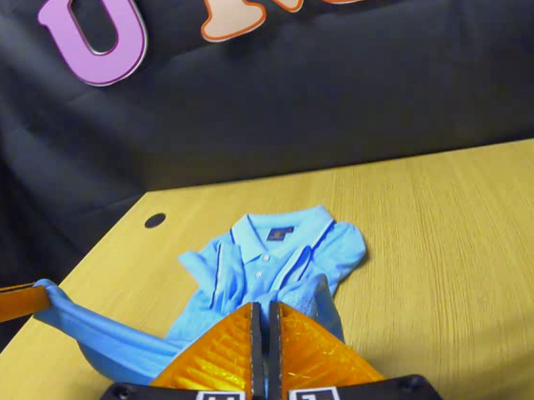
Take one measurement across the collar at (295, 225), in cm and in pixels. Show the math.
Physical span ≈ 15.8 cm
Edges: (234, 241), (331, 216)
Span in the image = √((331 − 234)² + (241 − 216)²) = 100 px
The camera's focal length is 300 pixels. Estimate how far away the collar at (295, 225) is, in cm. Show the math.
Depth = focal length × physical span ÷ span in the image = 300 × 15.8 ÷ 100 = 47.4 cm
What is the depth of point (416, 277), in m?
0.292
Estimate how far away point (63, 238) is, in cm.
80.0
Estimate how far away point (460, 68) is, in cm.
40.4
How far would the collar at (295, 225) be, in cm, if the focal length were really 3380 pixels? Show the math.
Depth = focal length × physical span ÷ span in the image = 3380 × 15.8 ÷ 100 = 534.0 cm
